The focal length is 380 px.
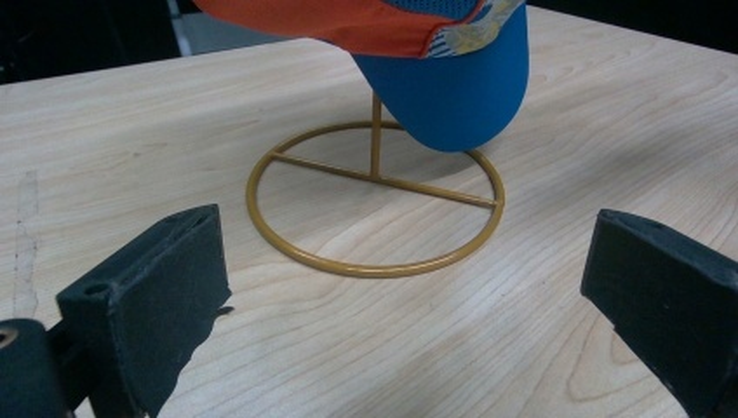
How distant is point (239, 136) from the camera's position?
29.1cm

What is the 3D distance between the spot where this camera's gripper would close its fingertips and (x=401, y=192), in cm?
12.5

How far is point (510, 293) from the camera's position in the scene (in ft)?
0.58

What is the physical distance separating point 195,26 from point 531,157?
1594 millimetres

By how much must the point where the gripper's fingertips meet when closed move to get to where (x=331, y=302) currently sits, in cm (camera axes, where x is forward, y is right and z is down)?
(5.9, -2.7, 3.5)

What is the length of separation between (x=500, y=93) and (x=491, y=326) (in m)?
0.13

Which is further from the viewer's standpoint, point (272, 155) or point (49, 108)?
point (49, 108)

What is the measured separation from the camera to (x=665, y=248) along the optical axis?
70 mm

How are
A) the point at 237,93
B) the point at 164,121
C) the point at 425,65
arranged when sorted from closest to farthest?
the point at 425,65, the point at 164,121, the point at 237,93

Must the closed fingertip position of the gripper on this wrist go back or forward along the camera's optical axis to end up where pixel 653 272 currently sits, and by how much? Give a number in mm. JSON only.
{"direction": "back", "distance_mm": 41}

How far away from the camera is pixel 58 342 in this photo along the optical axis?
5.7 cm

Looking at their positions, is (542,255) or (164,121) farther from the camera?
(164,121)

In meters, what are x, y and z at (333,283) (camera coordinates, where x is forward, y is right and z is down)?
(0.181, -0.017, 0.035)

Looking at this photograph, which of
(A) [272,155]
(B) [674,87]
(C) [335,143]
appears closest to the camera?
(A) [272,155]

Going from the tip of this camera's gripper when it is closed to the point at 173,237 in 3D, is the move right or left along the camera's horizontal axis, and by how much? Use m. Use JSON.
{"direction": "left", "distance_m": 0.048}

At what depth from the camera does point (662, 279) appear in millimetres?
71

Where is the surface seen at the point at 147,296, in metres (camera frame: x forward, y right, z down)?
(0.063, -0.037, 0.015)

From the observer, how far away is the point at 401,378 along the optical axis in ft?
0.48

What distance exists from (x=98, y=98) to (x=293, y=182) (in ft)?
0.77

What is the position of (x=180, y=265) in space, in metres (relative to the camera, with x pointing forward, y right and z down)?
(0.073, -0.036, 0.011)

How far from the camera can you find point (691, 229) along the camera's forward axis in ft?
0.70

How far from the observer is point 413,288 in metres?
0.18

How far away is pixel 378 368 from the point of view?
5.83 inches

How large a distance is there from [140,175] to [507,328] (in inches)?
9.47

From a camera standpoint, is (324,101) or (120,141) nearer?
(120,141)

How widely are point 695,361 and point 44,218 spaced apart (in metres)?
0.29

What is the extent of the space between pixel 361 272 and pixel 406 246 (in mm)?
31
